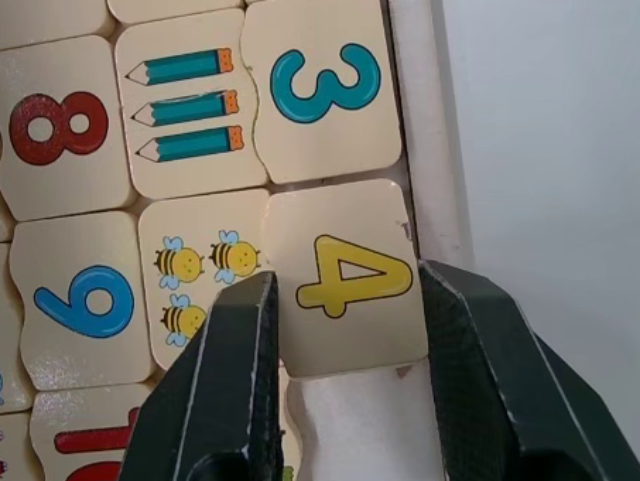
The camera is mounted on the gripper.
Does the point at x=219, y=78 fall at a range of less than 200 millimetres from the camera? yes
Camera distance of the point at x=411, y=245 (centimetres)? The camera is 10.4 centimetres from the point at x=411, y=245.
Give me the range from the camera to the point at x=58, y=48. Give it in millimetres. About 110 millimetres.
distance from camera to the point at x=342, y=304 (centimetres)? Approximately 10.4 centimetres.
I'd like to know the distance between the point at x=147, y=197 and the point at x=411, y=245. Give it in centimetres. Roughly 5.3 centimetres.
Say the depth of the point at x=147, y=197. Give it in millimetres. That's 110 millimetres.
